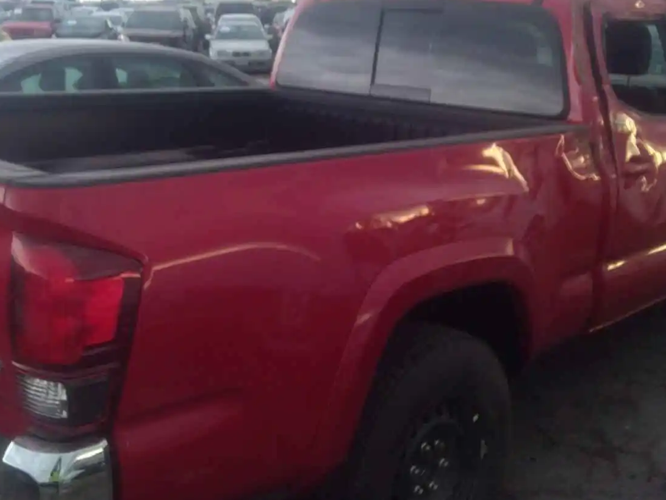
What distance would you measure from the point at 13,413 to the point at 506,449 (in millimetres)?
1836

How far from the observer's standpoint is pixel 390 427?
2903 millimetres

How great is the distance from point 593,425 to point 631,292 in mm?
765

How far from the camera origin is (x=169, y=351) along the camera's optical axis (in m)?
2.26

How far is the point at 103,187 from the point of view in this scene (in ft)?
7.01

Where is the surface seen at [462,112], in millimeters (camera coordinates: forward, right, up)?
(4065, 545, 581)

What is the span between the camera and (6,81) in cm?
648

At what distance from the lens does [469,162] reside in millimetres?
3058

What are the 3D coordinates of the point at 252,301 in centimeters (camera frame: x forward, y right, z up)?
(240, -20, -13)

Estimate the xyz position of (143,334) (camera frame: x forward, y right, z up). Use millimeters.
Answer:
(2195, -431, -192)

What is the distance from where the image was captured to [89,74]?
7011mm

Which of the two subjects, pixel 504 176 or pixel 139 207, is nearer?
pixel 139 207

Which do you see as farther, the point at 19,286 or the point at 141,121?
the point at 141,121

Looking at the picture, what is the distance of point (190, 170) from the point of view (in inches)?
90.6

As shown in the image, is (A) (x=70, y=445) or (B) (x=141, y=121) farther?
(B) (x=141, y=121)

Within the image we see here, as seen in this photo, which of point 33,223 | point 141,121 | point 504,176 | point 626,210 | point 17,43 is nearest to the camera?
point 33,223

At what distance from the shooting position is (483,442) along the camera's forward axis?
11.1ft

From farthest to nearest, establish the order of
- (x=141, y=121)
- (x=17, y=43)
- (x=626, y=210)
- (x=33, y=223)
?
1. (x=17, y=43)
2. (x=141, y=121)
3. (x=626, y=210)
4. (x=33, y=223)

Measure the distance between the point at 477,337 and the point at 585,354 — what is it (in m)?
2.15

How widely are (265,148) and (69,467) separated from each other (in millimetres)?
2870

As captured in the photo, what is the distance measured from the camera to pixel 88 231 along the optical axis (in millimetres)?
2104

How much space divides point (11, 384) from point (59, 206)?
0.47m

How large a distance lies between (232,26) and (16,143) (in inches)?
839
